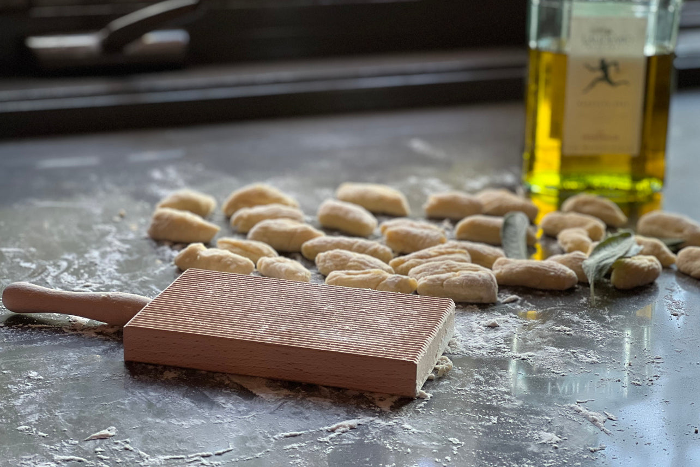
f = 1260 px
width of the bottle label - 4.0 cm
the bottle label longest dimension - 7.1 cm
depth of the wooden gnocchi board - 48.2 cm
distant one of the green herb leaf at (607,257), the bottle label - The bottle label
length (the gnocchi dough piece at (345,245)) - 4.1 cm
